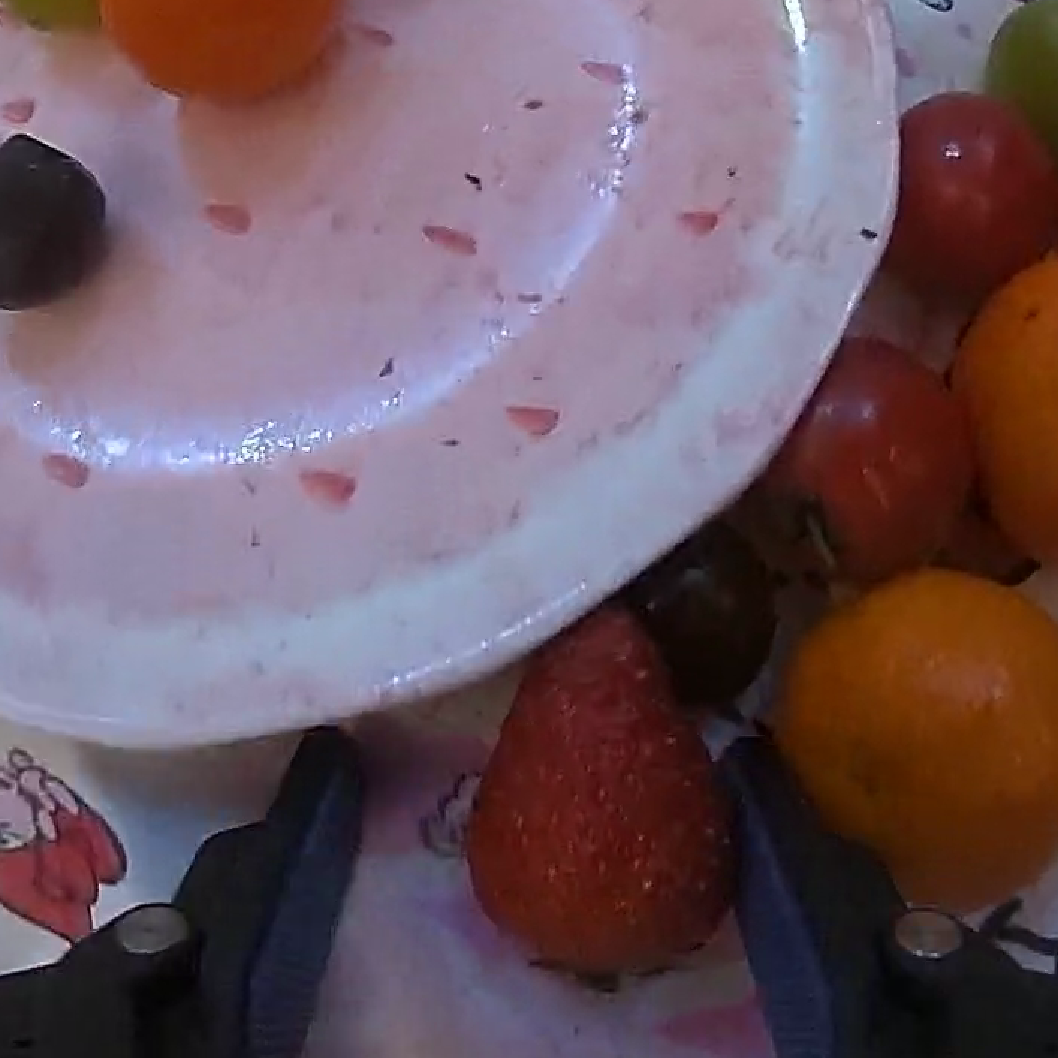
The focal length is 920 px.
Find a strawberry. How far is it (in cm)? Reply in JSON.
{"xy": [600, 820], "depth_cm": 9.6}
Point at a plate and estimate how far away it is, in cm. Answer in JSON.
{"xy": [425, 334], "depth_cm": 13.2}
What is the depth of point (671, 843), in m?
0.096
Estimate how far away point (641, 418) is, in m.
0.113
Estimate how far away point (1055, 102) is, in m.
0.120
